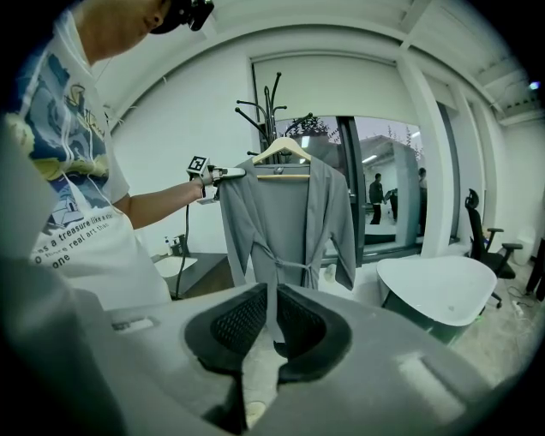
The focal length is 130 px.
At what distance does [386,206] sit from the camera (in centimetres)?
106.4

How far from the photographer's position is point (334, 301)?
0.073m

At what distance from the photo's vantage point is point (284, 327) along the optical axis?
0.088m

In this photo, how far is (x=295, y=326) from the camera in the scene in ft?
0.247

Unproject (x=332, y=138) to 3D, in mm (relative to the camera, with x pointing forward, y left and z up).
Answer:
(929, -508, 671)

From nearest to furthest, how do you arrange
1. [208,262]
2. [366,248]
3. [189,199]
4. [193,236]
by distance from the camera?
[189,199], [208,262], [193,236], [366,248]

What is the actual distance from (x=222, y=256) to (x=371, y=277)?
46.66 inches

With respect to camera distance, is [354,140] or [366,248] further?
[366,248]

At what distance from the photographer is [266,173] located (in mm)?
462

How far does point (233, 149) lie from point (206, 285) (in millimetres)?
872

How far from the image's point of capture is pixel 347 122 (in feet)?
2.728

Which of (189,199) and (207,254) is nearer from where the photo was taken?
(189,199)

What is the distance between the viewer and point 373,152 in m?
0.879

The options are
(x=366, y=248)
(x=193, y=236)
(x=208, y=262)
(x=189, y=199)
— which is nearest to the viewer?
(x=189, y=199)

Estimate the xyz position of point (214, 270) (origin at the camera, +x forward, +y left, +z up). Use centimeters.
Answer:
(74.3, 36.4, -33.0)

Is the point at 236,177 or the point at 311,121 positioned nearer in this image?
the point at 236,177

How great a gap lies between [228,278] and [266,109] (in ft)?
3.583

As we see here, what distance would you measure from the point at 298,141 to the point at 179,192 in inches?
38.64

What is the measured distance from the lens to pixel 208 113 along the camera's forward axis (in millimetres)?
775

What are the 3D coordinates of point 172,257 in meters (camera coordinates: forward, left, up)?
(0.883, 0.818, -0.324)

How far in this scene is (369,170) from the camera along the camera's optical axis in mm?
926

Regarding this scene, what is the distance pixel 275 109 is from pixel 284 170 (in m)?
0.402

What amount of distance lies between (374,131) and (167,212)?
1.492m
